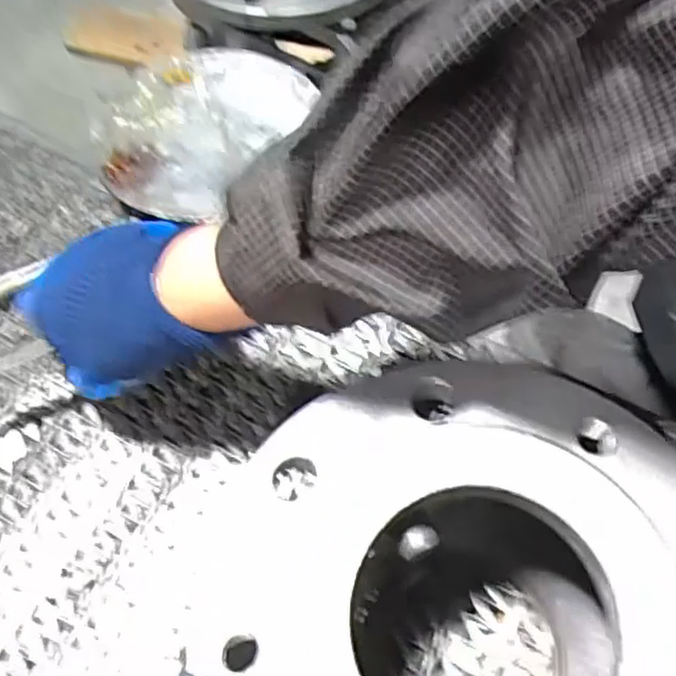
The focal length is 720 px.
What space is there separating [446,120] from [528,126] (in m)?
0.025

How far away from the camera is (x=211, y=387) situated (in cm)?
45.7

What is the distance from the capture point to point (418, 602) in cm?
38.3

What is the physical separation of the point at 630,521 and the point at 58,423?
1.080 feet

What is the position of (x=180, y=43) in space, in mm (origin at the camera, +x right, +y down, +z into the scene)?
(-155, -289, 706)

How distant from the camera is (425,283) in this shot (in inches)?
10.14

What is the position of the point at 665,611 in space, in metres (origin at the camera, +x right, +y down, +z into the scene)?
(0.122, 0.102, 0.268)

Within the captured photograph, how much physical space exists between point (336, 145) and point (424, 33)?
0.052 meters

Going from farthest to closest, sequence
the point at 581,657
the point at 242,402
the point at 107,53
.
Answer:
the point at 107,53 > the point at 242,402 > the point at 581,657

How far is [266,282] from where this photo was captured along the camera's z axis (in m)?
0.255

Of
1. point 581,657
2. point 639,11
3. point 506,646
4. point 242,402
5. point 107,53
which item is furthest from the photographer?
point 107,53

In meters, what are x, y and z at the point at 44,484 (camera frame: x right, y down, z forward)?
(-0.172, 0.086, 0.422)

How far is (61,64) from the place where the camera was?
2.880 ft

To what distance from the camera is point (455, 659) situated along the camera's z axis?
0.374 meters

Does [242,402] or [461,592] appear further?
[242,402]

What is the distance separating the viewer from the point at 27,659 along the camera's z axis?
37.6cm

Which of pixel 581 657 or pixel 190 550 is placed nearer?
pixel 581 657

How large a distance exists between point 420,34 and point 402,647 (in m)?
0.293

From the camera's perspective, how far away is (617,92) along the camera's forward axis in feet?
0.639

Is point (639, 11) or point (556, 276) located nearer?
point (639, 11)

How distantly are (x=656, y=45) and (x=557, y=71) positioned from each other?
0.033 meters

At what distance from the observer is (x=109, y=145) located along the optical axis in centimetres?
49.4

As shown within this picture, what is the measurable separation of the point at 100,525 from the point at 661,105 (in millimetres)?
356
